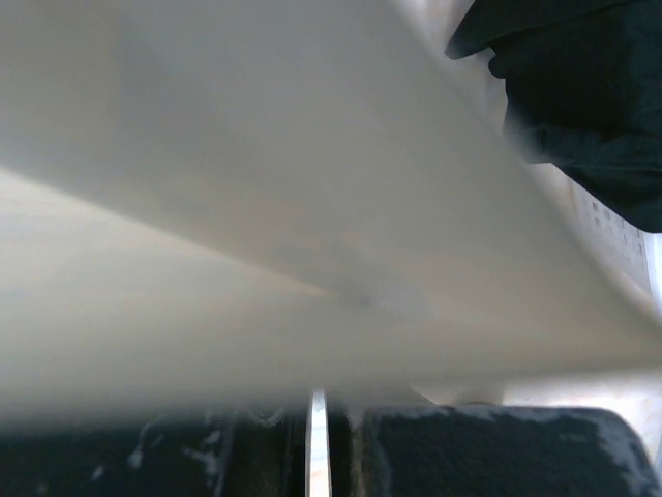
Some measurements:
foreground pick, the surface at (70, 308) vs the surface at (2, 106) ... The surface at (2, 106).
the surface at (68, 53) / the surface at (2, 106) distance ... 1.9 in.
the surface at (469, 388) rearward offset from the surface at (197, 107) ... 2.4 in.
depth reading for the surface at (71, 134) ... 9.8 in.
